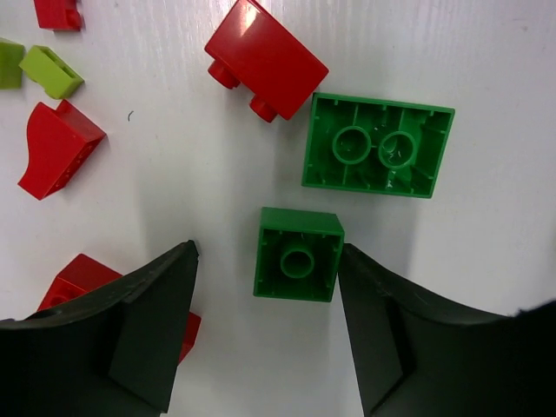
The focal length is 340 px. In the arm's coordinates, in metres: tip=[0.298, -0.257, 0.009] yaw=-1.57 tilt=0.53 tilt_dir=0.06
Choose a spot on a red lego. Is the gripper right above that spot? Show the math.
Red lego: at (254, 51)
Spot straight below the gripper: (265, 251)
Gap right in the picture ≈ 0.000 m
Gap up in the picture ≈ 0.078 m
Picture right, in the arm's axes = (cos(yaw), sin(yaw)) = (cos(-1.57), sin(-1.57)) = (0.001, -1.000)
Picture up, in the arm's axes = (-sin(yaw), cos(yaw)) = (1.000, 0.001)
Move = gap right × picture right + gap up × picture up = 0.000 × (0.001, -1.000) + 0.078 × (1.000, 0.001) = (0.078, 0.000) m
Goal = tip + move = (0.298, -0.257) + (0.078, 0.000) = (0.376, -0.257) m
Length of the move = √(0.078² + 0.000²) = 0.078 m
Lined up (within 0.02 m)? 0.078 ≥ 0.02, so no
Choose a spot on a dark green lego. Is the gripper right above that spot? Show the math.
Dark green lego: at (369, 145)
Spot straight below the gripper: (265, 251)
Gap right in the picture ≈ 0.037 m
Gap up in the picture ≈ 0.049 m
Picture right, in the arm's axes = (cos(yaw), sin(yaw)) = (cos(-1.57), sin(-1.57)) = (0.001, -1.000)
Picture up, in the arm's axes = (-sin(yaw), cos(yaw)) = (1.000, 0.001)
Move = gap right × picture right + gap up × picture up = 0.037 × (0.001, -1.000) + 0.049 × (1.000, 0.001) = (0.049, -0.037) m
Goal = tip + move = (0.298, -0.257) + (0.049, -0.037) = (0.347, -0.294) m
Length of the move = √(0.049² + (-0.037)²) = 0.061 m
Lined up (within 0.02 m)? 0.061 ≥ 0.02, so no
